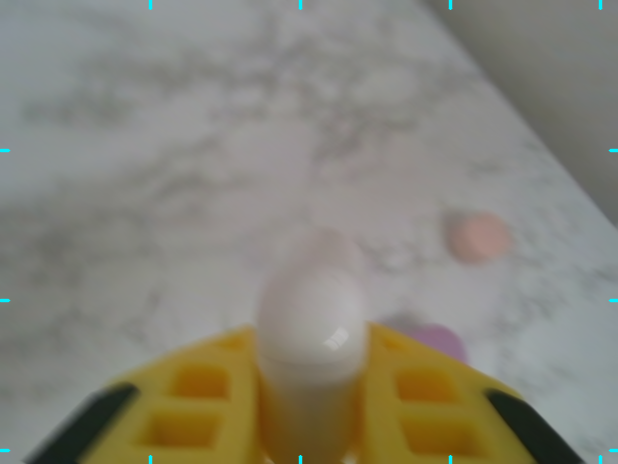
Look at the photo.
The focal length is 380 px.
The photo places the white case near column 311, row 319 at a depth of 6.4cm.
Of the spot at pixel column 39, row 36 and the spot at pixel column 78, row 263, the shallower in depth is the spot at pixel column 78, row 263.
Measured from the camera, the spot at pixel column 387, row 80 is 42.4cm away.
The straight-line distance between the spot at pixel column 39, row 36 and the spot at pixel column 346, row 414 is 31.9cm.
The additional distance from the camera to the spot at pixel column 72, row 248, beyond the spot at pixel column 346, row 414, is 13.9cm.
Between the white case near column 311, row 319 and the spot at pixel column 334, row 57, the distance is 39.2cm.
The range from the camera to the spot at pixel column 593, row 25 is 49.0cm.
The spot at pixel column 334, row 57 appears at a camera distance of 40.0cm.
